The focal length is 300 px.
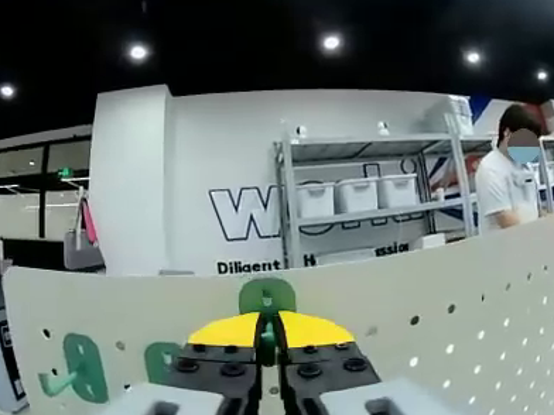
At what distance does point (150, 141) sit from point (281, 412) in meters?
2.513

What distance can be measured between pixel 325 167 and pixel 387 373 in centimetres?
262.8

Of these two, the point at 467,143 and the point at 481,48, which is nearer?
the point at 467,143

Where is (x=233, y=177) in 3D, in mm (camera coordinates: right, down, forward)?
(-383, -268, 2628)

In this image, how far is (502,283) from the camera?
0.148 metres

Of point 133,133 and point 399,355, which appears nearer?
point 399,355

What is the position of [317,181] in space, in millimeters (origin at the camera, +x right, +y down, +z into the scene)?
(364, -233, 2677)

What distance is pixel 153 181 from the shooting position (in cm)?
227.7

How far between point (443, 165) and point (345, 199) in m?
1.509

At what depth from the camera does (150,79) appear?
2.689 m

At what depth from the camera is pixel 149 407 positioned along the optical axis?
50mm

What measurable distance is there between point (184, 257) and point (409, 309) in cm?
255.0

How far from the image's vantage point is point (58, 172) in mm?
2874

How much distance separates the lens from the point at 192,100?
2.687 m

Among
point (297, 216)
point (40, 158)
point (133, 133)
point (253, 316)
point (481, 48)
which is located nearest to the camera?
point (253, 316)

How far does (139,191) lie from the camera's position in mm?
2254

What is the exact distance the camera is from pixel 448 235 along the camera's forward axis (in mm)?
2623

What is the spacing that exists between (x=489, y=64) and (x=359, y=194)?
111.41 inches

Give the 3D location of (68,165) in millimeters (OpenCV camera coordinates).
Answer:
(-2476, -430, 2901)

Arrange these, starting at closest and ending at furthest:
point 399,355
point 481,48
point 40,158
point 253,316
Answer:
1. point 253,316
2. point 399,355
3. point 481,48
4. point 40,158

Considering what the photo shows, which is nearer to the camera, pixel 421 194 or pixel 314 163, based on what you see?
pixel 314 163

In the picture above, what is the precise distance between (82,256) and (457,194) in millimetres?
3256

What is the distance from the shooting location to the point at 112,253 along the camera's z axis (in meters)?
2.171
